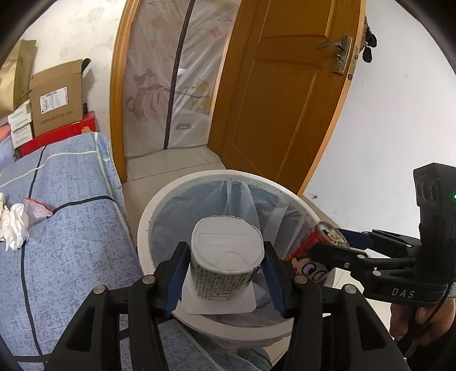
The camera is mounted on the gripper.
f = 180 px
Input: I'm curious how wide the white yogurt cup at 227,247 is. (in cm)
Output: 4.3 centimetres
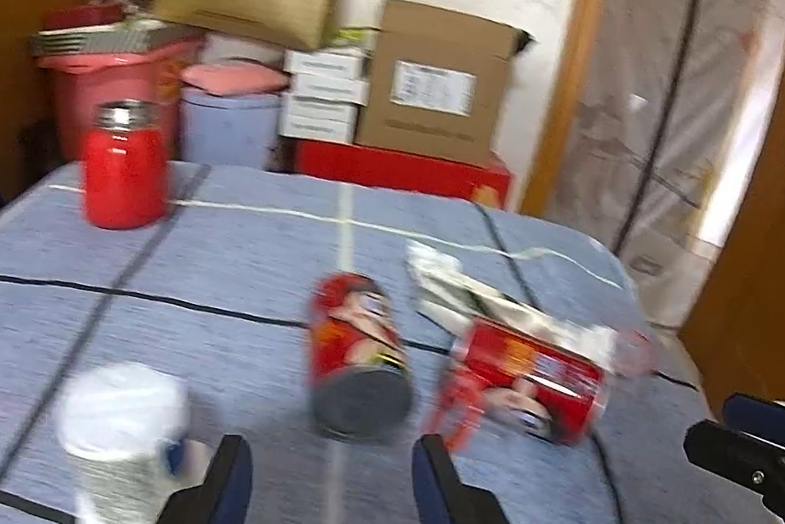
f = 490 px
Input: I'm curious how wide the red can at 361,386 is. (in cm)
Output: 4.5 centimetres
